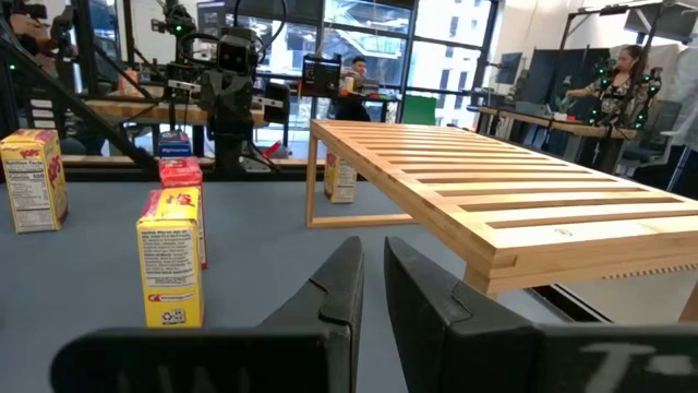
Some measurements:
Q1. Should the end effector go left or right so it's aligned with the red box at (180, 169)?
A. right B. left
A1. B

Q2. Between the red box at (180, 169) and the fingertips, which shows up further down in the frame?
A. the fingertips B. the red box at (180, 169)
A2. A

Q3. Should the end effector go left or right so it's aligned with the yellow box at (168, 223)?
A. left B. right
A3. A

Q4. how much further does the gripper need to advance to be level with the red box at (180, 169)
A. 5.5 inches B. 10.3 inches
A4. B

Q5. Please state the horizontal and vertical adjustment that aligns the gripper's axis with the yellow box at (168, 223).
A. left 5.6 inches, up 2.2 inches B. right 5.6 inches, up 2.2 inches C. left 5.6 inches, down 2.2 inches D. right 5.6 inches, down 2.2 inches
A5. C

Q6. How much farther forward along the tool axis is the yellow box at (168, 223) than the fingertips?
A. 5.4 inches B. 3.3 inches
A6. A

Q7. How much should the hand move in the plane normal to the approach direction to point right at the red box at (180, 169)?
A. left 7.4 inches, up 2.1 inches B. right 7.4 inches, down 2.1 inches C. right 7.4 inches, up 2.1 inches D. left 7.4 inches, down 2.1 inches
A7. D

